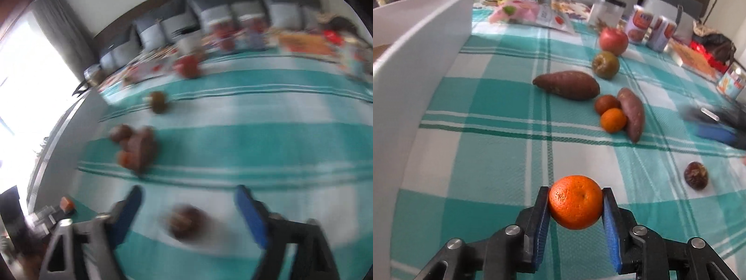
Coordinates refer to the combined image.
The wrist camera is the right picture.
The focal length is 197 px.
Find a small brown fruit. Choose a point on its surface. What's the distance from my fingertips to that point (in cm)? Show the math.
Where the fingertips would meet: at (574, 194), depth ≈ 13.1 cm
Small brown fruit: at (606, 104), depth ≈ 24.3 cm
Ahead = object depth − fingertip depth = 24.3 − 13.1 = 11.2 cm
Right of the fingertips ≈ 4.1 cm
Down from the fingertips ≈ -8.3 cm
Straight-line distance = √(ahead² + right² + down²) = √(11.2² + 4.1² + (-8.3)²) = 14.5 cm
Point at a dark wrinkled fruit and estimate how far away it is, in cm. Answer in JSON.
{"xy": [696, 175], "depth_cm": 21.7}
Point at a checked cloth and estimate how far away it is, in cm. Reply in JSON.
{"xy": [500, 110], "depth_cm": 21.8}
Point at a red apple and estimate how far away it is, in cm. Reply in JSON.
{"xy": [614, 41], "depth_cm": 37.2}
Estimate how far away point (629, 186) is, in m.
0.202
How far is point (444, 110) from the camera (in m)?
0.195
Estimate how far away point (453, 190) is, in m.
0.148
